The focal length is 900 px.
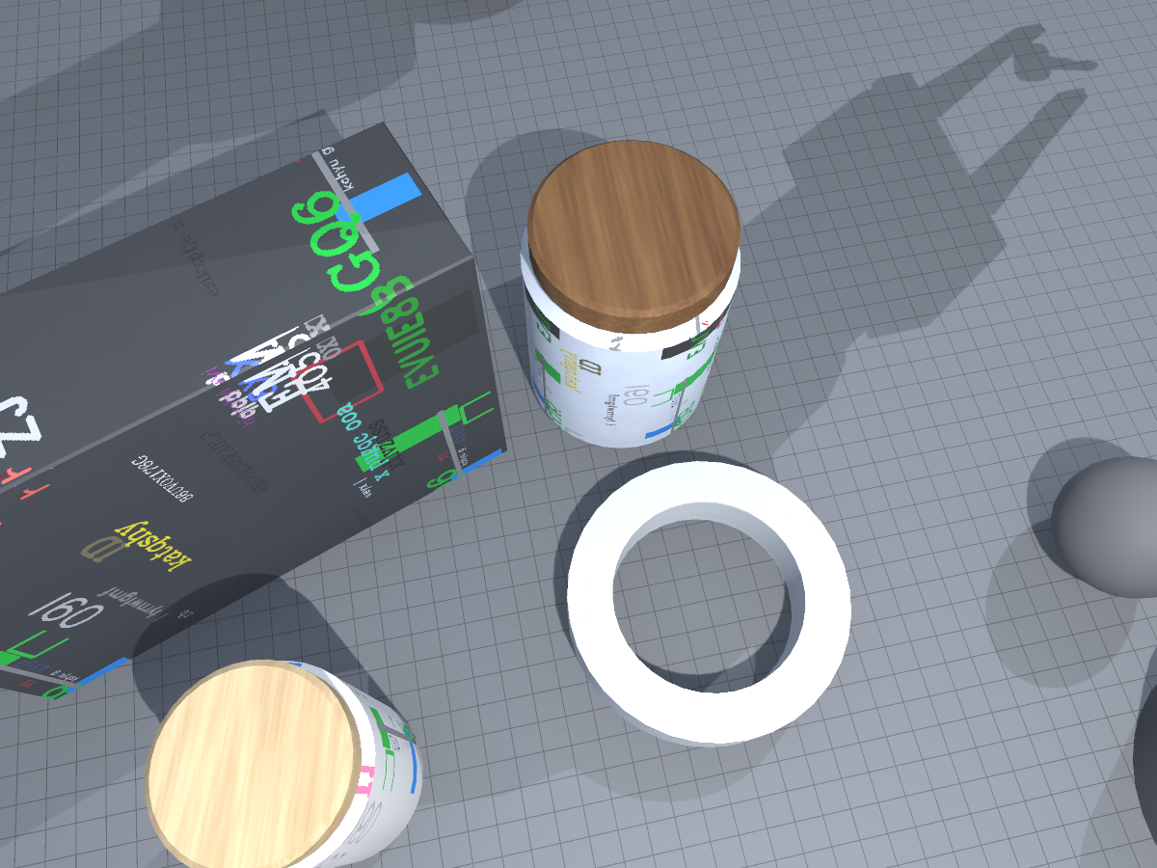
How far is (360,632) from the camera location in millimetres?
370

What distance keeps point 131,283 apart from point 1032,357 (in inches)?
14.94

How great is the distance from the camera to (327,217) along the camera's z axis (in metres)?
0.27

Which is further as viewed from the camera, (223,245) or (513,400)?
(513,400)

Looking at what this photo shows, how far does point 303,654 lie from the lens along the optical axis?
36.6 centimetres

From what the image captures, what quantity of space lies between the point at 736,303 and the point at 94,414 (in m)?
0.29

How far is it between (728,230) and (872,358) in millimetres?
146

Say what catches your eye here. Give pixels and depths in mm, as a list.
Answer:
- jar (280,771): 239 mm

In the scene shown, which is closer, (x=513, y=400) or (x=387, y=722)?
(x=387, y=722)

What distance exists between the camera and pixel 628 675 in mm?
341

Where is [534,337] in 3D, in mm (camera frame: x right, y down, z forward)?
(-17, -38, 348)

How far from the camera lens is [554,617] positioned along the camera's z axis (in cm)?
37.3

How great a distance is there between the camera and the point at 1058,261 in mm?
443

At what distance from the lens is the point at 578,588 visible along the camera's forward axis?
0.35 m

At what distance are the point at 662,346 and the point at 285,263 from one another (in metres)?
0.13

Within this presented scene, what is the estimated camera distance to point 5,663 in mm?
308

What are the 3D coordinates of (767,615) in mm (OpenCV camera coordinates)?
(79, 76, 374)

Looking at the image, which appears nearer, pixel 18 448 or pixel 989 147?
pixel 18 448
